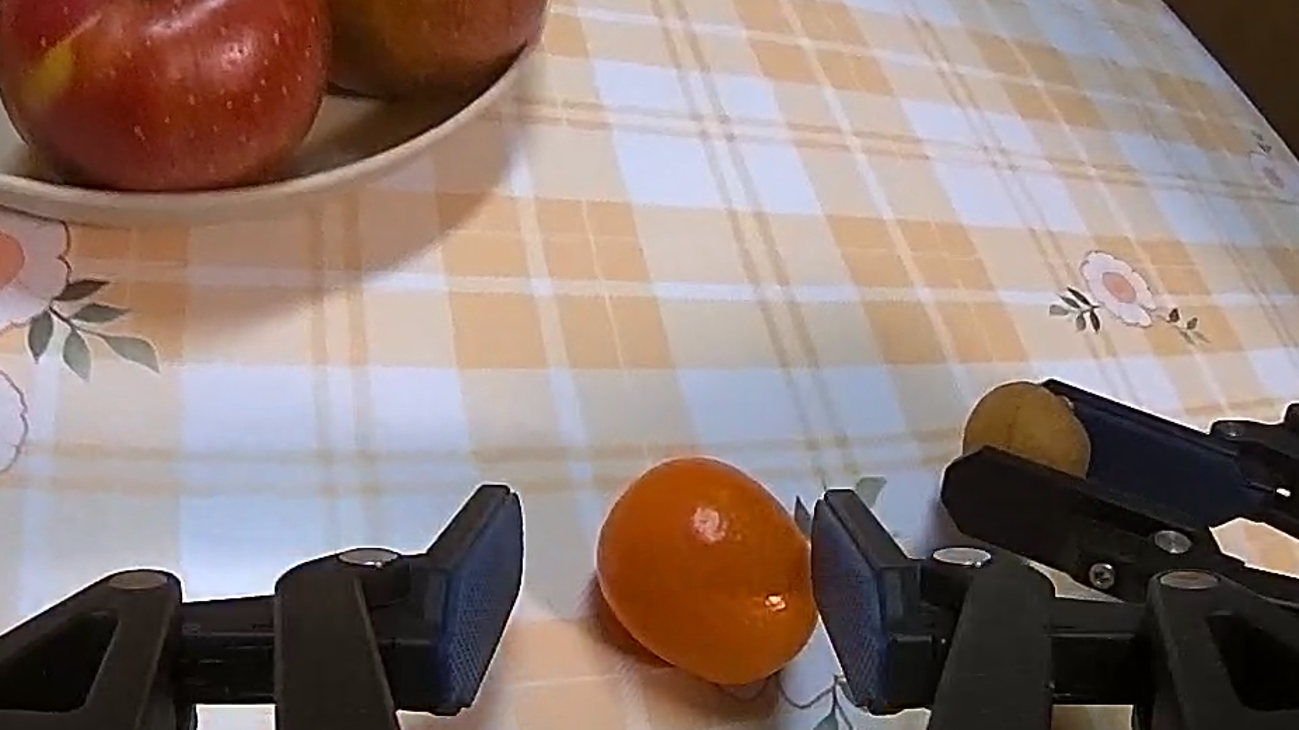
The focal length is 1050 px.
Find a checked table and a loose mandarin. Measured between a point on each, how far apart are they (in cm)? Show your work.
Checked table: at (824, 101), depth: about 31.8 cm
Loose mandarin: at (705, 566), depth: about 15.5 cm
Offset across the image: about 10.6 cm
Depth offset = 31.8 - 15.5 = 16.3 cm
Straight-line distance = sqrt(offset across the image^2 + depth offset^2) = sqrt(10.6^2 + 16.3^2) = 19.4 cm
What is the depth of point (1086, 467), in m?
0.202
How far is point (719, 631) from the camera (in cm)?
15.5
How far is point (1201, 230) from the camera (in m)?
0.355
